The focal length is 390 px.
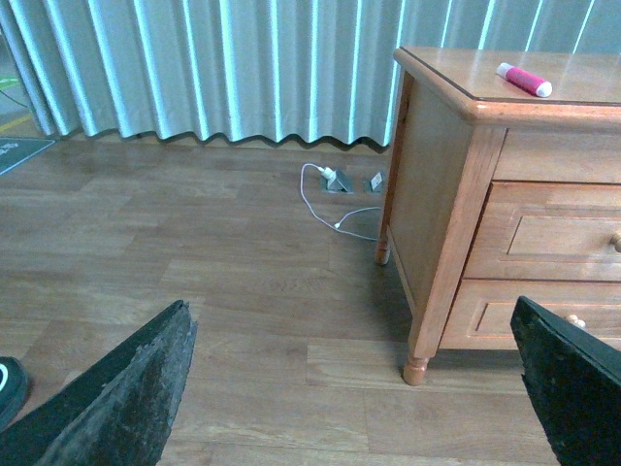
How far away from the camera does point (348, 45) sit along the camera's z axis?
4.832 ft

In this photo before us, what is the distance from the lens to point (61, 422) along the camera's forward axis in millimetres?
62

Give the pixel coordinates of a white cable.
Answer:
(311, 211)

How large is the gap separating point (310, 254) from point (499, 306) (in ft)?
1.811

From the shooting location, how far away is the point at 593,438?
0.242 ft

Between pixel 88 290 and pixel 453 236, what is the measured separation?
83.1 centimetres

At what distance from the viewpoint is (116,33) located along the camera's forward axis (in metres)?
1.446

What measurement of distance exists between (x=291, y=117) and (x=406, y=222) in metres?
1.057

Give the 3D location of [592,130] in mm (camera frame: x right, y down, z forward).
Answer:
(307, -118, 417)

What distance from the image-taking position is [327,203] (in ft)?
4.267

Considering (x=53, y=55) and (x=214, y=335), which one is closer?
(x=214, y=335)

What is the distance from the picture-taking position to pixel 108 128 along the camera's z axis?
167.2 cm

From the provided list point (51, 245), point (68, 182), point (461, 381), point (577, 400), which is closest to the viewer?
point (577, 400)

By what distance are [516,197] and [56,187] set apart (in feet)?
4.780

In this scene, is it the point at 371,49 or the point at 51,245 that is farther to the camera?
the point at 371,49

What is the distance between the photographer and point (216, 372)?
72.8cm

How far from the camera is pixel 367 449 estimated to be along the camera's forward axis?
2.002 ft

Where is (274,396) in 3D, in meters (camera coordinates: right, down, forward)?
(-0.064, 0.280, 0.686)
